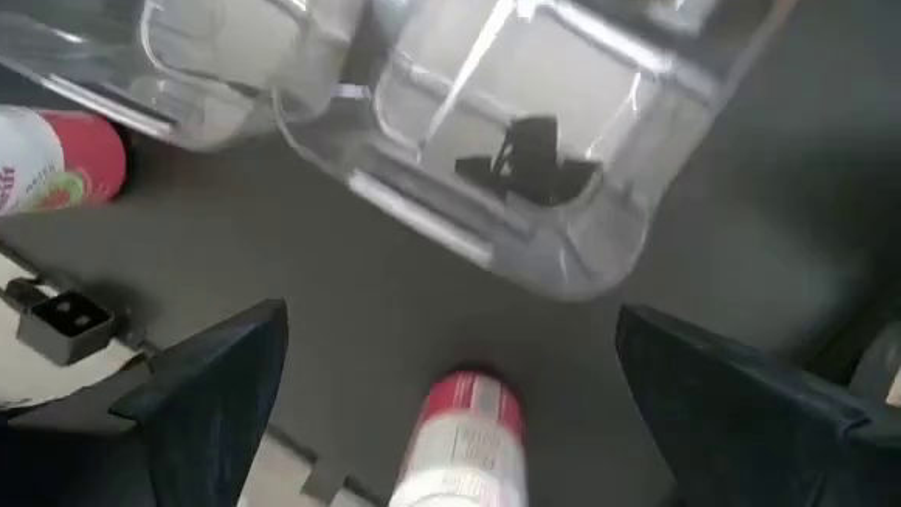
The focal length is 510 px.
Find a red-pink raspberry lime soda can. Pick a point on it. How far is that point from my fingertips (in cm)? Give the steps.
Where the fingertips would meet: at (457, 317), depth: about 10.9 cm
Red-pink raspberry lime soda can: at (3, 158), depth: about 26.5 cm
Ahead = object depth - fingertip depth = 26.5 - 10.9 = 15.6 cm
Right of the fingertips: about -22.5 cm
Down from the fingertips: about -5.7 cm
Straight-line distance = sqrt(ahead^2 + right^2 + down^2) = sqrt(15.6^2 + (-22.5)^2 + (-5.7)^2) = 28.0 cm
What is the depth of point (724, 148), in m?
0.277
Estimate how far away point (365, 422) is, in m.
0.357
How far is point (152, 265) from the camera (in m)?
0.371
